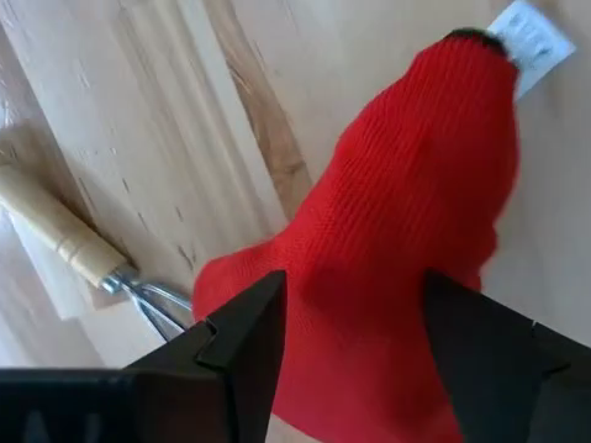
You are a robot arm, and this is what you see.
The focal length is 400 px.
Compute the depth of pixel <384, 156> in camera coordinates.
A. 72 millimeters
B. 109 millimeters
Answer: B
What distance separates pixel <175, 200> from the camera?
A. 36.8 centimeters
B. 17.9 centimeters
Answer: B
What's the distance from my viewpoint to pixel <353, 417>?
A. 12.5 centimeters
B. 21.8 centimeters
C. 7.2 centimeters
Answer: A
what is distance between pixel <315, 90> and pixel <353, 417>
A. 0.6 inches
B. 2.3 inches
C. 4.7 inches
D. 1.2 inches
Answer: C
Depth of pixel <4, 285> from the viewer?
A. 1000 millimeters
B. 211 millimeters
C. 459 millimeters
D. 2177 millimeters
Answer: B
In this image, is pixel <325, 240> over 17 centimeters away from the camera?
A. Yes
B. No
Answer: B
